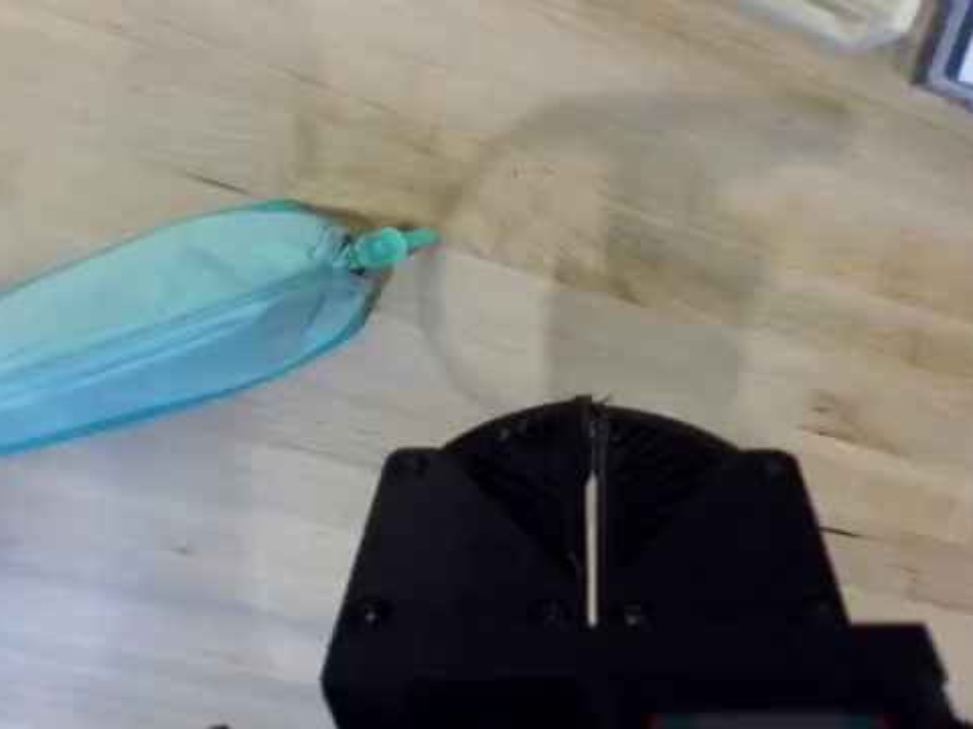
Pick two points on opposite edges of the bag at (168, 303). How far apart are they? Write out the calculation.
Actual size: about 8.2 cm
Edges: (146, 235), (202, 402)
Apparent size = sqrt((202 - 146)^2 + (402 - 235)^2) = 176 px
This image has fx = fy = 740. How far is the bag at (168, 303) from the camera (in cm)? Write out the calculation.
Distance = focal length * actual size / apparent size = 740 * 8.2 / 176 = 34.5 cm
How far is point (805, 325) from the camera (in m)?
0.438
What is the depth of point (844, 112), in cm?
41.2
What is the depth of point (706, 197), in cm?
41.4
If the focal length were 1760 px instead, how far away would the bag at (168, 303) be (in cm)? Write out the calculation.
Distance = focal length * actual size / apparent size = 1760 * 8.2 / 176 = 82.0 cm
